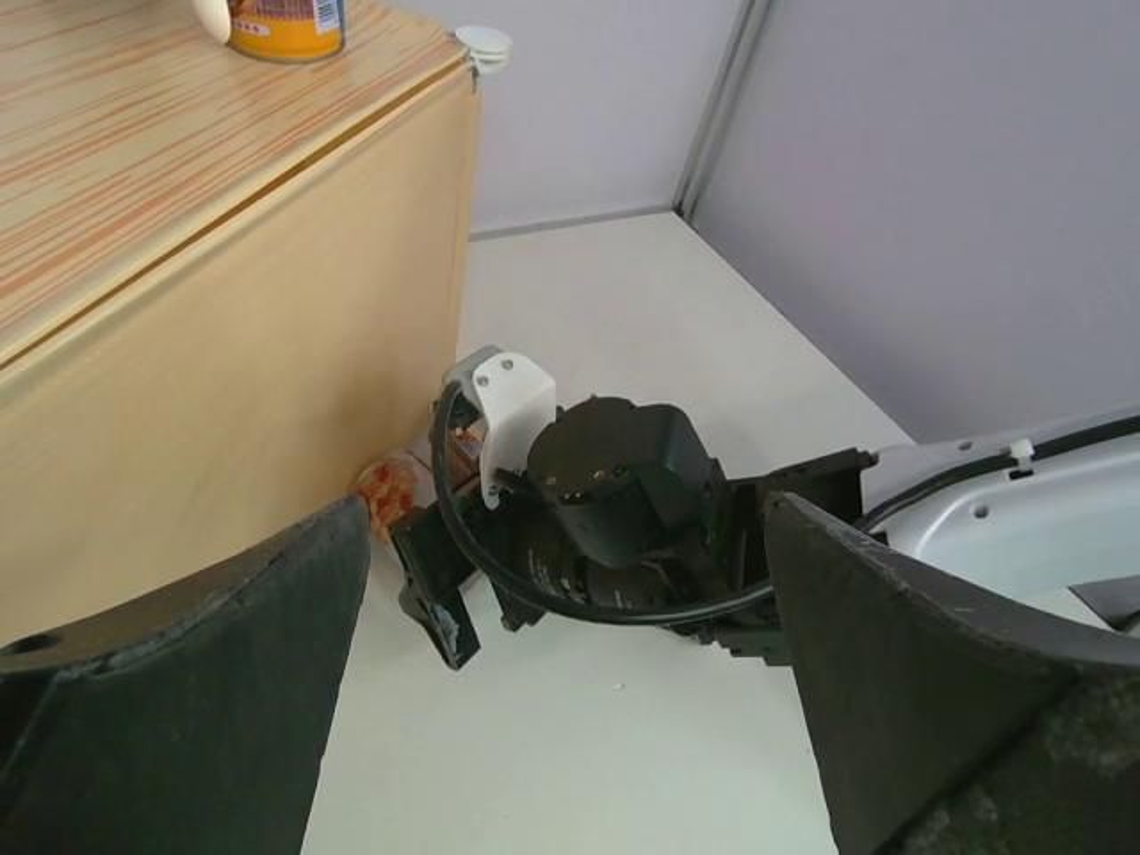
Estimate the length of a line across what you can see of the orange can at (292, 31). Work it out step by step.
Actual span ~ 5.7 cm
Edge pixels: (232, 31), (344, 31)
Span in the image = 344 - 232 = 112 px
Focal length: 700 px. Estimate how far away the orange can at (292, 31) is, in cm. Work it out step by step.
Distance from the camera = focal length * actual span / span in the image = 700 * 5.7 / 112 = 35.6 cm
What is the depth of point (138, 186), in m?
0.27
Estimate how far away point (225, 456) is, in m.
0.33
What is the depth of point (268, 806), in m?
0.10
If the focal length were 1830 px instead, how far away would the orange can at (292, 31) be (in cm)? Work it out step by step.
Distance from the camera = focal length * actual span / span in the image = 1830 * 5.7 / 112 = 93.1 cm
